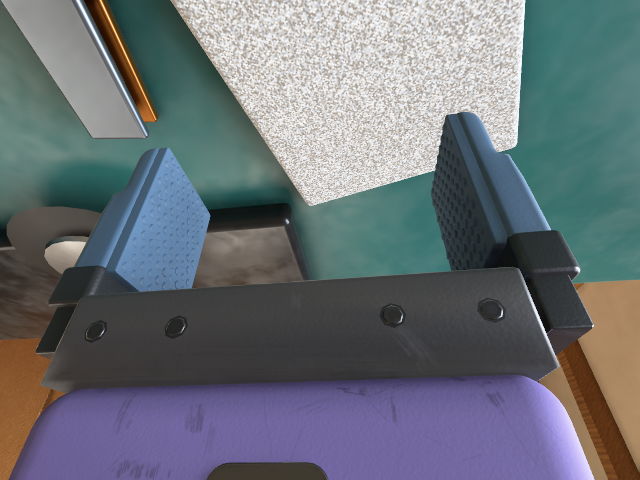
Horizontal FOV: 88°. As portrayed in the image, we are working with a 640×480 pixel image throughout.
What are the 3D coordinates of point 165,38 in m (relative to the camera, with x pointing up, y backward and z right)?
(0.152, -0.251, -0.116)

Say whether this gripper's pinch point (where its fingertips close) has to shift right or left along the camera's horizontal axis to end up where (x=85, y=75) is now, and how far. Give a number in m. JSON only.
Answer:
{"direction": "left", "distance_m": 0.164}

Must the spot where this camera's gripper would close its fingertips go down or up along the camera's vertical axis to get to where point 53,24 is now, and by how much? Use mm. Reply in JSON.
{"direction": "up", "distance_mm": 111}

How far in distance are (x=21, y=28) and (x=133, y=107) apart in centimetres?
7.3

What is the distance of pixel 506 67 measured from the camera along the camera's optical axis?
256 mm

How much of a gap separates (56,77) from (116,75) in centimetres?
4.3

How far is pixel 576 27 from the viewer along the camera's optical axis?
9.61 inches

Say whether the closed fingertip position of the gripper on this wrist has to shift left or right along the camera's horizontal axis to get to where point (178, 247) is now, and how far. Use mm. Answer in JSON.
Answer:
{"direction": "left", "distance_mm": 46}

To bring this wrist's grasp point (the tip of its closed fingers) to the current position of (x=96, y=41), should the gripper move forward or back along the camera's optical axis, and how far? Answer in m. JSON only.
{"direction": "forward", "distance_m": 0.093}

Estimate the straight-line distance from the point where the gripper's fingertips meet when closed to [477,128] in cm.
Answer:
5.9

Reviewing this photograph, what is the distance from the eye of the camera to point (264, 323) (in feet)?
0.21

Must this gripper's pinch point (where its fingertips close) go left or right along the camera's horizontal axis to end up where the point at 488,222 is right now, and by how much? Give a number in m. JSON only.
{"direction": "right", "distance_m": 0.045}

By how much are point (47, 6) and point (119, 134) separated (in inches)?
3.65

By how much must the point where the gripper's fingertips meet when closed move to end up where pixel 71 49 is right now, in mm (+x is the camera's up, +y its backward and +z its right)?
(102, -97, -164)

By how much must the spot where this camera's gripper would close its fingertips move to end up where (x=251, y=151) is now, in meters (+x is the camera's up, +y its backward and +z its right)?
(0.063, -0.207, -0.065)

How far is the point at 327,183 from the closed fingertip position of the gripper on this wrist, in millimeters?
228

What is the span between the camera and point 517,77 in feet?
0.86

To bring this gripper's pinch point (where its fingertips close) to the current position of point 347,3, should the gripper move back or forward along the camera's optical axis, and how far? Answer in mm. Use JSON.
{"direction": "forward", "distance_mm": 94}

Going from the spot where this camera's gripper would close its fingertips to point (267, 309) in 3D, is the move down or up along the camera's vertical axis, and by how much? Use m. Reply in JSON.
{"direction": "down", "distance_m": 0.040}

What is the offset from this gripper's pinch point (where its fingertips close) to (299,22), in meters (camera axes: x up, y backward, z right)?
(0.125, -0.103, -0.010)
